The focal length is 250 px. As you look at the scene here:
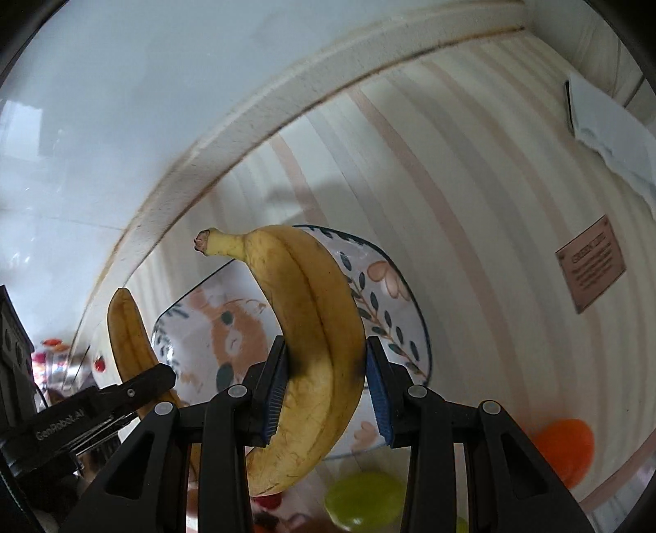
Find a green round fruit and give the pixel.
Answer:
(363, 498)

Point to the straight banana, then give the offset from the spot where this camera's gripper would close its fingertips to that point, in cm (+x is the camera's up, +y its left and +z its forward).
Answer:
(129,332), offset (-0.3, 14.3, 1.0)

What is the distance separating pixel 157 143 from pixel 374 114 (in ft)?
0.615

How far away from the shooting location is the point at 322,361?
0.315 feet

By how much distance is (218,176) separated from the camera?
22.5cm

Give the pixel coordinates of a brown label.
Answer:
(591, 267)

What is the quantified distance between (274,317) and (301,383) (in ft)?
0.290

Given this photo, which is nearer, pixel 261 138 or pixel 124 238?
pixel 261 138

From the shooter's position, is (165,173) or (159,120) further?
(165,173)

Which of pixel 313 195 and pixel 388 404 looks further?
pixel 313 195

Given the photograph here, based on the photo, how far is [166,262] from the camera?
254mm

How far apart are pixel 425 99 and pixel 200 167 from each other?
0.687ft

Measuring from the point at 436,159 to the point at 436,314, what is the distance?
0.108 meters

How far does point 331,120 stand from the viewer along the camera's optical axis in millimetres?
185

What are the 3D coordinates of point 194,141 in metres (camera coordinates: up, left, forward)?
(0.125, 0.121, 0.184)

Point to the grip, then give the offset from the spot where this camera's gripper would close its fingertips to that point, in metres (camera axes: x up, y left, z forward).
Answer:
(266, 389), offset (-0.001, 0.021, -0.051)

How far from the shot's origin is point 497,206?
13.8 centimetres

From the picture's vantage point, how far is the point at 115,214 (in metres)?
0.198

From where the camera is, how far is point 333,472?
0.169m

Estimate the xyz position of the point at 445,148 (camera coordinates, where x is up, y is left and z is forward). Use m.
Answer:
(0.094, -0.086, 0.151)

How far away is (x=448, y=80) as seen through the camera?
0.148 meters

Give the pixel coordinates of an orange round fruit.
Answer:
(568, 451)
